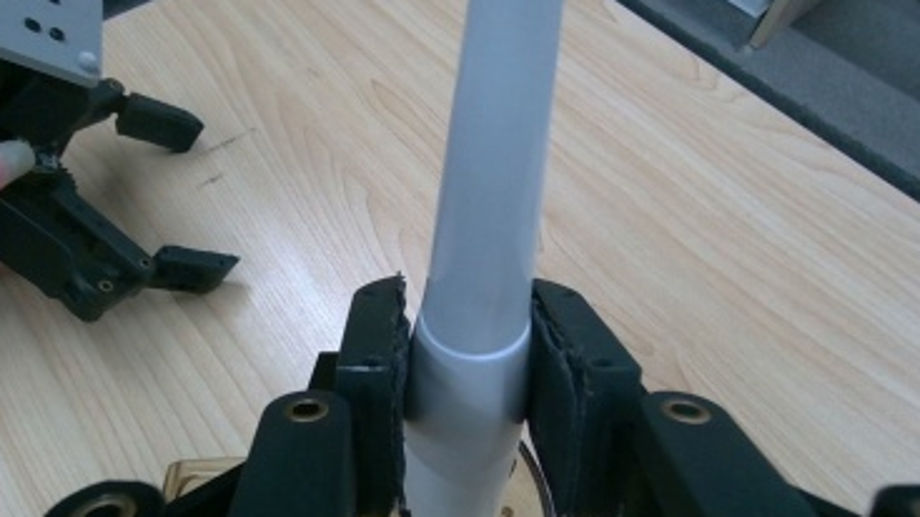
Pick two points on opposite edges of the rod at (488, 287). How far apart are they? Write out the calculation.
Physical span ≈ 1.7 cm
Opposite edges: (426, 282), (531, 292)
Span in pixels = sqrt((531 - 426)^2 + (292 - 282)^2) = 105 px
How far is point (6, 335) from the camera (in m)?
0.261
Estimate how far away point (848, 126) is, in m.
1.110
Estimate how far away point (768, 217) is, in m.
0.297
